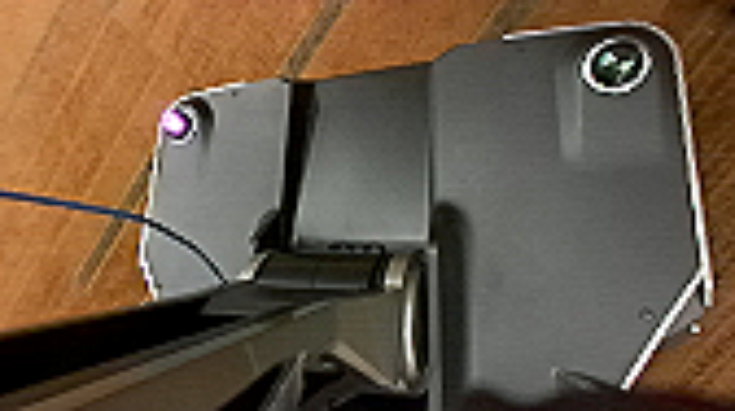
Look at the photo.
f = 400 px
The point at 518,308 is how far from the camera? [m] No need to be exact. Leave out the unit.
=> 0.37
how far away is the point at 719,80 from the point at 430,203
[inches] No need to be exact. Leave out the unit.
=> 19
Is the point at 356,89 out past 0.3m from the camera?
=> Yes.
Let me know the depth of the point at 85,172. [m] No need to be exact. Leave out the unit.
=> 0.98
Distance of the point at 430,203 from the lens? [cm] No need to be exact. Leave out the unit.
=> 43
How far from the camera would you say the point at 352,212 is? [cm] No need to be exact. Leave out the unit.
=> 48
